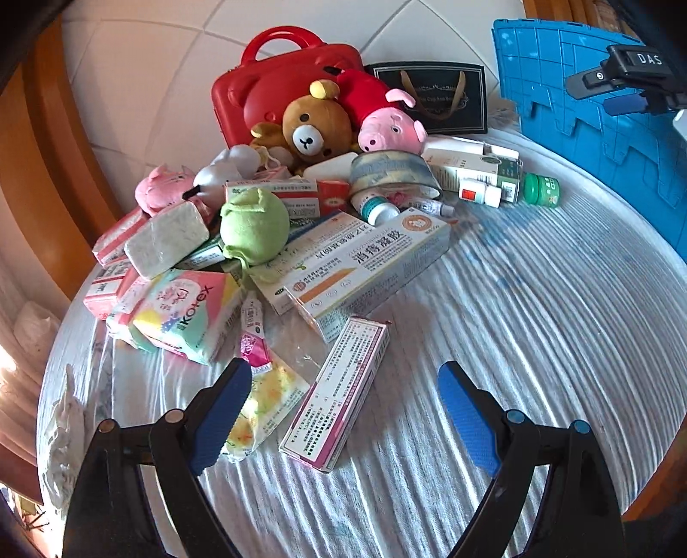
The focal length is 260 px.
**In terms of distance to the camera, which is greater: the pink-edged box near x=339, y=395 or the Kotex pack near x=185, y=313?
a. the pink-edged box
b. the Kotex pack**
b

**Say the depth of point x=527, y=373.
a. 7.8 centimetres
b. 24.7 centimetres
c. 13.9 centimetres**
c

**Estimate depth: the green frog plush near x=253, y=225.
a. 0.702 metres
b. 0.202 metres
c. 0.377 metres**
b

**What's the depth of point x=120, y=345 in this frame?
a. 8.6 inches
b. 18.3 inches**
a

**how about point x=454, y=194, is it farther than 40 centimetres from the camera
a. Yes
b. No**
b

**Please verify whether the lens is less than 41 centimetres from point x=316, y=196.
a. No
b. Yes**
b

